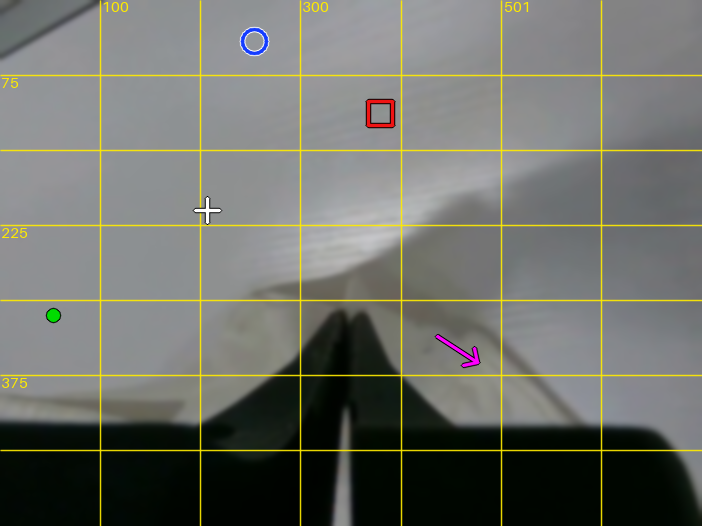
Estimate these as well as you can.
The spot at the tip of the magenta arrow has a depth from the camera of 25.1cm.
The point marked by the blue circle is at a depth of 26.4cm.
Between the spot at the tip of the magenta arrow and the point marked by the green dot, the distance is 27.8cm.
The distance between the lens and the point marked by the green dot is 37.7cm.
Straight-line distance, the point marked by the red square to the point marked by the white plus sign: 10.8cm.
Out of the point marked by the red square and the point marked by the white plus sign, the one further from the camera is the point marked by the white plus sign.
